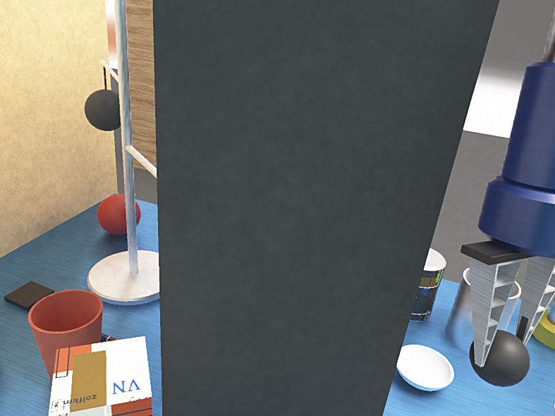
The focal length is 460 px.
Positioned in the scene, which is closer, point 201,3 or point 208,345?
point 201,3

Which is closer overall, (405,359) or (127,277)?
(405,359)

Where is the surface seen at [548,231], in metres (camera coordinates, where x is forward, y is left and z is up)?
(0.293, -0.173, -0.015)

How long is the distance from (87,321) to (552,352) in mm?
708

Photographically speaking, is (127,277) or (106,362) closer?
(106,362)

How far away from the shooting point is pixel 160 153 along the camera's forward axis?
0.378 metres

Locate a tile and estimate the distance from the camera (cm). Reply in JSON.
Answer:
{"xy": [27, 295], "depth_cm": 72.4}

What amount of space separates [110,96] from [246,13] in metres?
0.468

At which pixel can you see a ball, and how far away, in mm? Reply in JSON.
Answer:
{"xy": [104, 110], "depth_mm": 716}

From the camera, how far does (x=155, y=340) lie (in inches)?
26.52

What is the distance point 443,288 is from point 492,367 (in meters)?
0.548

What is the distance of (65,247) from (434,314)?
2.254 feet

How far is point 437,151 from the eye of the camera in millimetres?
353

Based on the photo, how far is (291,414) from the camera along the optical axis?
49.2 cm

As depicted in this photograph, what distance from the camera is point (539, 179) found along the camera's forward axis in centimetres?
29.5

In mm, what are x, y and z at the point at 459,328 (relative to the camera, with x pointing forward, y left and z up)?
(715, -284, -189)

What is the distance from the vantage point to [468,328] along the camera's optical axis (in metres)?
0.702

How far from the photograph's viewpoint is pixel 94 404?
34.2 cm

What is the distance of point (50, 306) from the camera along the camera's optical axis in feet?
1.910

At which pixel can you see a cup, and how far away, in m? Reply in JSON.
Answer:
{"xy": [64, 319], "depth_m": 0.600}
